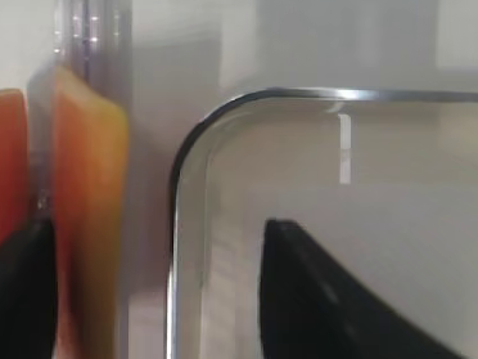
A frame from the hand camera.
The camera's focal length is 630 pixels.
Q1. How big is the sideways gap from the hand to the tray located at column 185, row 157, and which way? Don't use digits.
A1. right: one centimetre

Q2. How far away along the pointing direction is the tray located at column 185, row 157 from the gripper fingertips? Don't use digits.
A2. seven centimetres

